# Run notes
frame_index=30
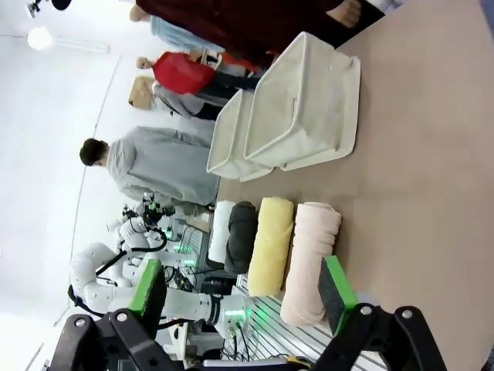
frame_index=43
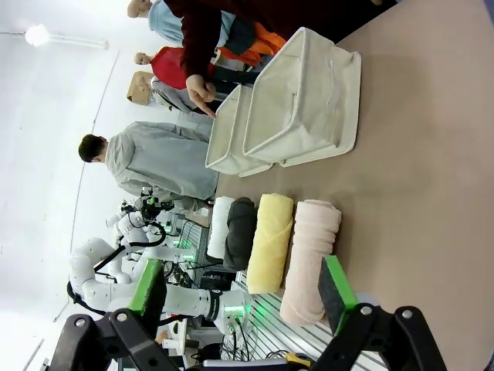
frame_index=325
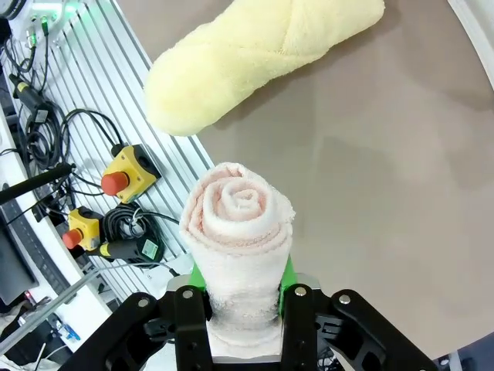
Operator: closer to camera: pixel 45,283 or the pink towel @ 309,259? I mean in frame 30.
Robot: the pink towel @ 309,259
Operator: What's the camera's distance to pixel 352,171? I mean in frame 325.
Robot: 27 centimeters
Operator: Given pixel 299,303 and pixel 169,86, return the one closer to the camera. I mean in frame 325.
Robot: pixel 299,303
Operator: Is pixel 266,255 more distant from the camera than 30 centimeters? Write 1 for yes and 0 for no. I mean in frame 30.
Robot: 1
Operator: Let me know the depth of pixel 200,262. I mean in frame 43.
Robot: 213 centimeters
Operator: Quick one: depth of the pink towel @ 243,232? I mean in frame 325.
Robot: 10 centimeters
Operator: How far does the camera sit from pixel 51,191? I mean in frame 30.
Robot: 404 centimeters
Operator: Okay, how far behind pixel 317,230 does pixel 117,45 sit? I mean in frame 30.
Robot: 372 centimeters
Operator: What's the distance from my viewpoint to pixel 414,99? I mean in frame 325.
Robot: 23 centimeters
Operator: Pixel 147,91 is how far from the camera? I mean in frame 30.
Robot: 475 centimeters
